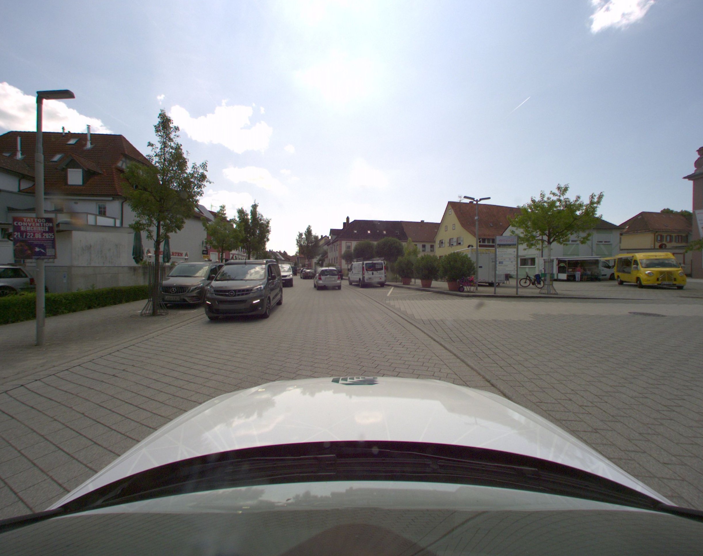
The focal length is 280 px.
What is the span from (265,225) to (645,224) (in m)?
80.8

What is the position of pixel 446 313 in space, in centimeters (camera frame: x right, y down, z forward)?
(313, 115, 930)

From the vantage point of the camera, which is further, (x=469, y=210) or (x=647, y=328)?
(x=469, y=210)

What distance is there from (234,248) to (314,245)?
42200 millimetres

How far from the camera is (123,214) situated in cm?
2384

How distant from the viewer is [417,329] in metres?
7.07

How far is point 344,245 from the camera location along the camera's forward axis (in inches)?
2236

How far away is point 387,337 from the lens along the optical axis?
21.1 ft

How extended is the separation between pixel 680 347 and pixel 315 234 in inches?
2231

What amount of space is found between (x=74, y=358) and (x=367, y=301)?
985 centimetres

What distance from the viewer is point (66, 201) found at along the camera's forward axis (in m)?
23.0

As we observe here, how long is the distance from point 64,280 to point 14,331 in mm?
5125

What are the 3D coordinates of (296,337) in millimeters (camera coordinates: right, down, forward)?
(-1303, 1367, 6595)

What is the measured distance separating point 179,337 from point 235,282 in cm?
278

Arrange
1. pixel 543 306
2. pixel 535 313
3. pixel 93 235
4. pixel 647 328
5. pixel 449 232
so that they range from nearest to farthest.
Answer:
pixel 647 328
pixel 535 313
pixel 543 306
pixel 93 235
pixel 449 232

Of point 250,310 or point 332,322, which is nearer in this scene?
point 332,322

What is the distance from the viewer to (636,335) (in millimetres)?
6199

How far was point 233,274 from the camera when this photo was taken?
11.0m

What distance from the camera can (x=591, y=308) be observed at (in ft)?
32.7

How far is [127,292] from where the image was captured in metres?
12.7

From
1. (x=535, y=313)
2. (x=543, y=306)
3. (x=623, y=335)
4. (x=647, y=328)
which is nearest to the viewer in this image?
(x=623, y=335)

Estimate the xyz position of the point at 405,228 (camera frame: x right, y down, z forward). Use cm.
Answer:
(1189, -1078, 6126)

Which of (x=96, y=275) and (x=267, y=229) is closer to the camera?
(x=96, y=275)
